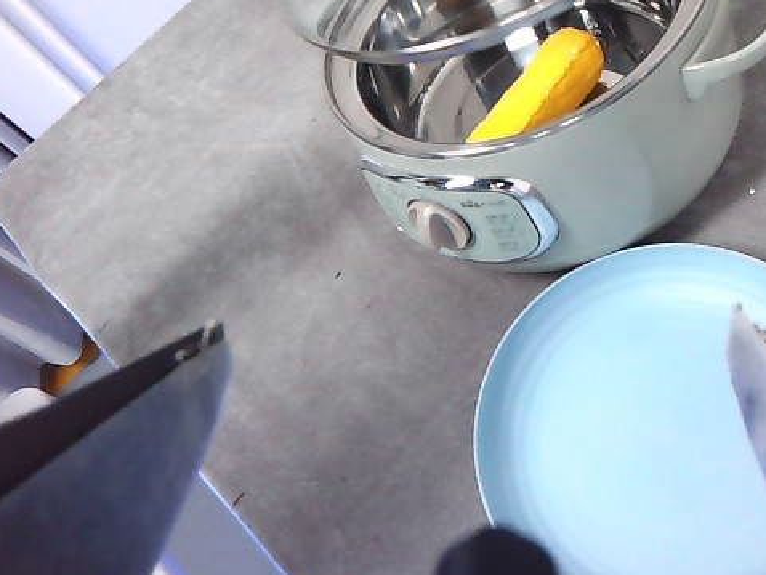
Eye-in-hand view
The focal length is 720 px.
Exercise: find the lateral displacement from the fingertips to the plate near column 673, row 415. Something like 97 mm right.
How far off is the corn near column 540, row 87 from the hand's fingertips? approx 335 mm
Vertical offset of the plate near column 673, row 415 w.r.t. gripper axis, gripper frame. A correction of 166 mm down.
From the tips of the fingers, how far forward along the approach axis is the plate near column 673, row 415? 205 mm more.
